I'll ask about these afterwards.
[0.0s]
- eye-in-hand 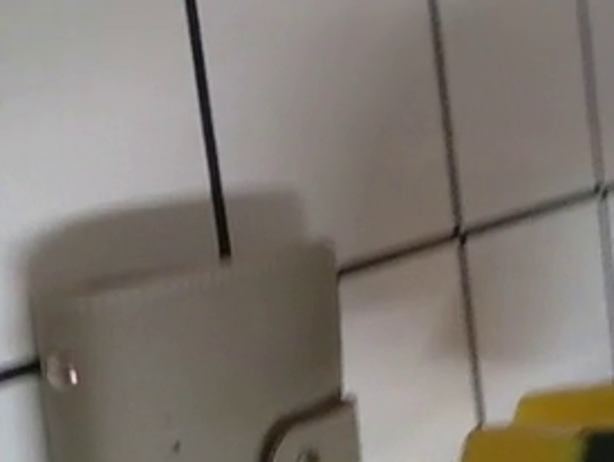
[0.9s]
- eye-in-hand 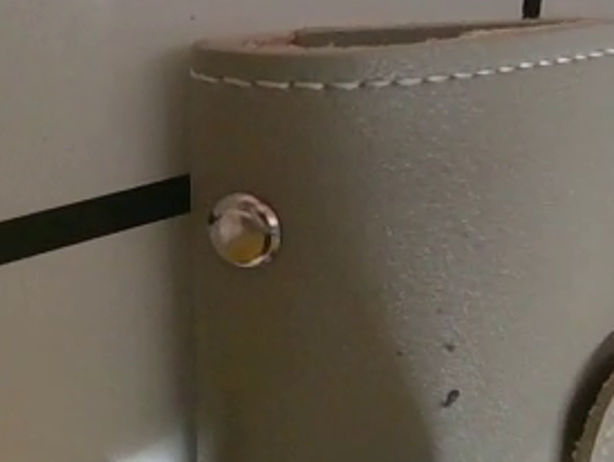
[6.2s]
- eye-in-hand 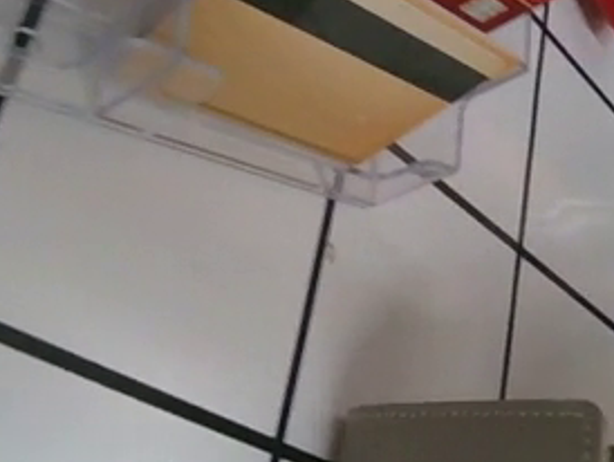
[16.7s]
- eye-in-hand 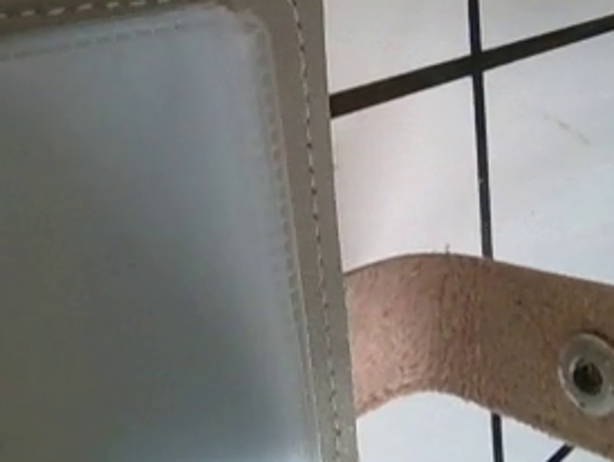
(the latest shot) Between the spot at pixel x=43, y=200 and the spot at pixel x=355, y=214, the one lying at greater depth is the spot at pixel x=355, y=214.
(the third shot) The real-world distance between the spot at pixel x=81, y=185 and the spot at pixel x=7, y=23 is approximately 4 cm.
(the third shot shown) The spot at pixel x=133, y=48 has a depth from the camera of 19 cm.
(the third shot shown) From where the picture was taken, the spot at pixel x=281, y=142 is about 23 cm away.
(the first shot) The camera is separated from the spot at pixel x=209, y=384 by 20 cm.
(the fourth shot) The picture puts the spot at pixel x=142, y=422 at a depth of 10 cm.
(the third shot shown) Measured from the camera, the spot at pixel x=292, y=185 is 24 cm away.
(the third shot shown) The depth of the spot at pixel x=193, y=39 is 19 cm.
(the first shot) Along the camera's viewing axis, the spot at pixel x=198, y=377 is 19 cm out.
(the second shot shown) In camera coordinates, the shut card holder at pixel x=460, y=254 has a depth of 8 cm.
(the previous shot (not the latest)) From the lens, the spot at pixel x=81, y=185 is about 19 cm away.
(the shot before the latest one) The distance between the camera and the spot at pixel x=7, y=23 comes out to 18 cm.
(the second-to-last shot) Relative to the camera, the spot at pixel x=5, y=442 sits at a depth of 17 cm.
